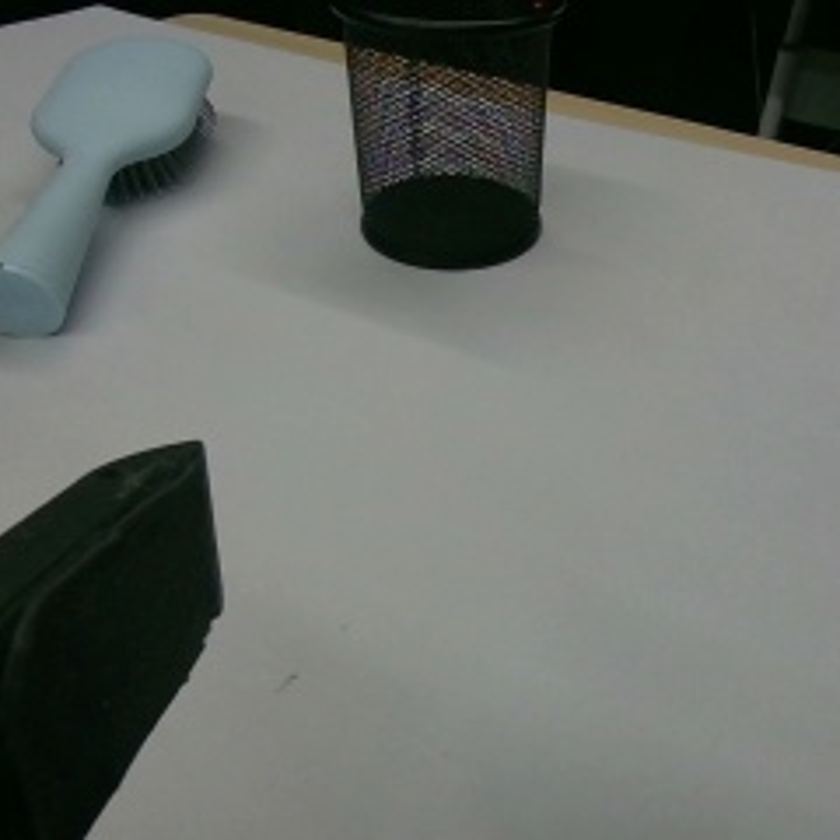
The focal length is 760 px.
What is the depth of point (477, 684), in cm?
18.2
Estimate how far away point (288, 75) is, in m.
0.500
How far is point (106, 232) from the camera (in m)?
0.335
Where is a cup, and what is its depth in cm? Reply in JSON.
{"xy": [449, 57], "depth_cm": 26.7}
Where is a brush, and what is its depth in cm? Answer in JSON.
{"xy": [124, 113], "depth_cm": 34.5}
